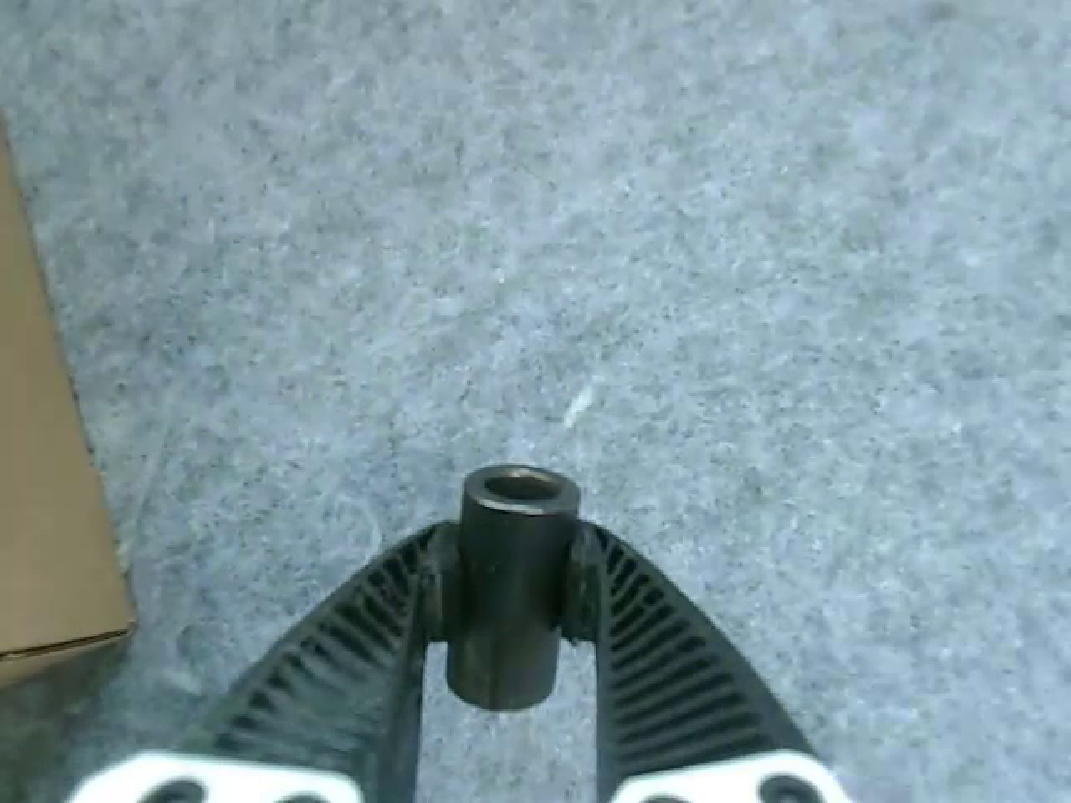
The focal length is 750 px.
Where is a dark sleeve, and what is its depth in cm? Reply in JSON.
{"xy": [504, 643], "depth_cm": 11.7}
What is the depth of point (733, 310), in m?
0.17
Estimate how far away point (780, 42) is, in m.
0.18
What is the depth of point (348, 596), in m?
0.10
